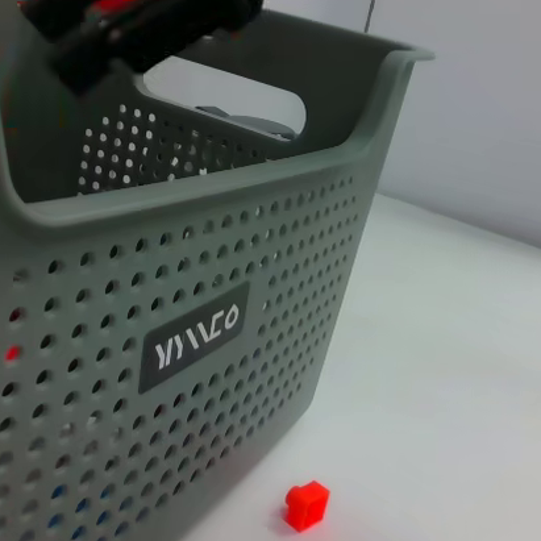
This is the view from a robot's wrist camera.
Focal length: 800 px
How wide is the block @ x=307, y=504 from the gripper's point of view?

roughly 1.8 cm

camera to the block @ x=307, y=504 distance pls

roughly 33.9 cm

